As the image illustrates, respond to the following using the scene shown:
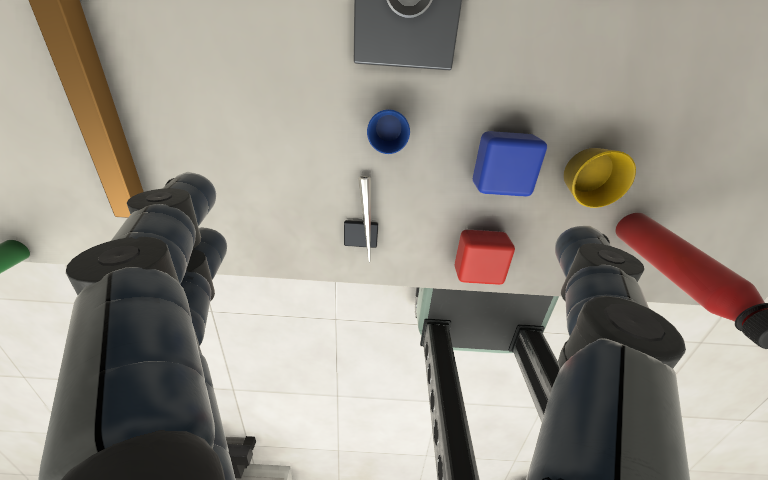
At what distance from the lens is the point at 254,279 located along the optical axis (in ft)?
4.776

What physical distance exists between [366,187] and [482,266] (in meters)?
0.140

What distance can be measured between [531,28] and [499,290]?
0.261 m

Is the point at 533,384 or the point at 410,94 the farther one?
the point at 533,384

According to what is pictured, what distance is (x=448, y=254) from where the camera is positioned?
0.359m

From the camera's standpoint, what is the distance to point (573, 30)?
0.826ft

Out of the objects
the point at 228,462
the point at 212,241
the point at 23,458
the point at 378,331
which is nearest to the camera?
the point at 228,462

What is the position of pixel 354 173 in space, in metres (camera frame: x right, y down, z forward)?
(-0.029, -0.065, 0.314)

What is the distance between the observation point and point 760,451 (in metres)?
2.061

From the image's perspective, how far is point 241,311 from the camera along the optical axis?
1556mm

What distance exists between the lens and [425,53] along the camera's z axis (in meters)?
0.255

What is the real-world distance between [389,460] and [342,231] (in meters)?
2.420

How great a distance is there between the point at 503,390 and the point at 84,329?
2.075 metres

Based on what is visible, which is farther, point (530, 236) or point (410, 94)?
point (530, 236)

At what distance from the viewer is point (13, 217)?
348 mm

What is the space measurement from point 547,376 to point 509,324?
8.76 inches

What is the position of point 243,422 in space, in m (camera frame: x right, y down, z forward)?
(-0.885, 1.149, 2.030)

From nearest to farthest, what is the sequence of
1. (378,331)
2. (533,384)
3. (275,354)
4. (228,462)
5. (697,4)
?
(228,462), (697,4), (533,384), (378,331), (275,354)

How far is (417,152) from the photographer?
30.3 cm

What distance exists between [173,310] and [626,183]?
13.57 inches

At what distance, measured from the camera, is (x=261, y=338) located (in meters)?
1.646

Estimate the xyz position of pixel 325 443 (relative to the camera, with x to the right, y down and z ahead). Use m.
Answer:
(-0.387, 1.345, 2.132)

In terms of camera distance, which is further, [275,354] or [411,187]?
[275,354]
